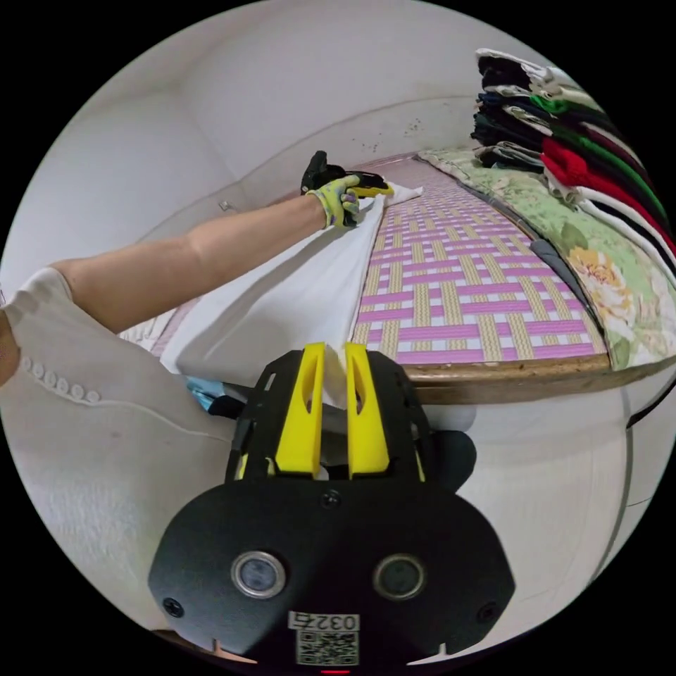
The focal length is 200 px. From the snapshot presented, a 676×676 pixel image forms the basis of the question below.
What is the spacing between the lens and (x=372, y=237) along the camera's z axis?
0.340 metres

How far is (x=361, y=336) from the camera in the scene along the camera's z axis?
194 mm
